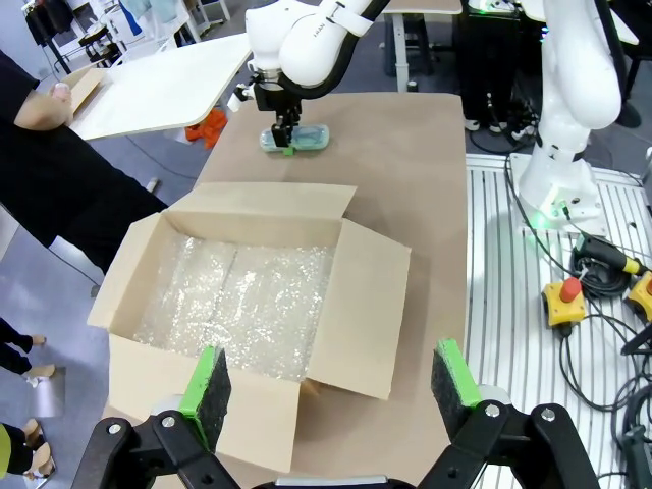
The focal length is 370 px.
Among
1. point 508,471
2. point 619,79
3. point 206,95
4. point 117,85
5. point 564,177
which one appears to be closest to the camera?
point 619,79

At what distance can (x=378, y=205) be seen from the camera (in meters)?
0.688

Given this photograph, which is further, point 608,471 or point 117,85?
point 117,85

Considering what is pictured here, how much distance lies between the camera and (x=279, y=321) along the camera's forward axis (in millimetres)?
590

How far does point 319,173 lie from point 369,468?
56.3 centimetres

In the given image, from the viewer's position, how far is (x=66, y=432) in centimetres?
141.9

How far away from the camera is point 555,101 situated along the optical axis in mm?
562

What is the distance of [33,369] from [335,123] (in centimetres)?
210.9

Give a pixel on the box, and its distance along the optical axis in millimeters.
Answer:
(255, 306), 614 millimeters

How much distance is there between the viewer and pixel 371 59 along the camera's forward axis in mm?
2603

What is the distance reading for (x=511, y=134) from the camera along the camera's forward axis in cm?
184.9

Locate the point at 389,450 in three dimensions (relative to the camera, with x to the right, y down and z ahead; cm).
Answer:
(9.0, 28.2, 46.2)

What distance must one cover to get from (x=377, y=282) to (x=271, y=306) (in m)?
0.191

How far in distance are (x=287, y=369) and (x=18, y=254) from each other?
2971 millimetres

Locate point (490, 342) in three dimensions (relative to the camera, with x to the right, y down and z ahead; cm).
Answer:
(31.7, 17.8, 64.7)

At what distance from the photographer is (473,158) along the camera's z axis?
898 mm

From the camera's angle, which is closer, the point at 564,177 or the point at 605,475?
the point at 605,475

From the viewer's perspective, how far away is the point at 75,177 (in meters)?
0.777
